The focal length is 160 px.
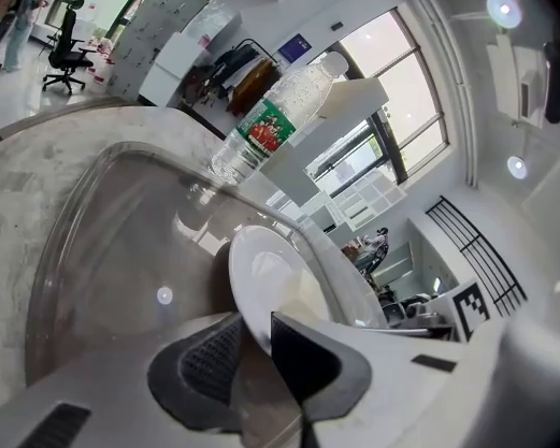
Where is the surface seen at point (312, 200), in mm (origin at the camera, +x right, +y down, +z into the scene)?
(678, -495, 3388)

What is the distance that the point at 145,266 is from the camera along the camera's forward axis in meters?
0.076

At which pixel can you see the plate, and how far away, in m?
(282, 276), 0.162 m

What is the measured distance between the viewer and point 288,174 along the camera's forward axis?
5.419ft

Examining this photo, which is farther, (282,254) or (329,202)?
(329,202)

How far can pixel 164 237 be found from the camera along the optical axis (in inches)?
3.89

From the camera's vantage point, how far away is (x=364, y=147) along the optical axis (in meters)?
3.228

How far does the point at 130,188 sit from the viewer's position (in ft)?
0.304

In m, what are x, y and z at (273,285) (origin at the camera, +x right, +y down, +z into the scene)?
(-0.005, 0.058, 0.148)

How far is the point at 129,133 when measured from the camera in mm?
115

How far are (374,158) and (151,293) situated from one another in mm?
4301

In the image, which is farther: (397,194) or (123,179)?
(397,194)

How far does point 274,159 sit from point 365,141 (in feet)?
8.565

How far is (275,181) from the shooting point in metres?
1.688

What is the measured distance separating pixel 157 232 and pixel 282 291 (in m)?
0.121

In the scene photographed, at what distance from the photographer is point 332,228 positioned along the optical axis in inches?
114.97

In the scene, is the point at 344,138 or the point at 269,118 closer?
the point at 269,118

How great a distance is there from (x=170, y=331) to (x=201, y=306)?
27 millimetres
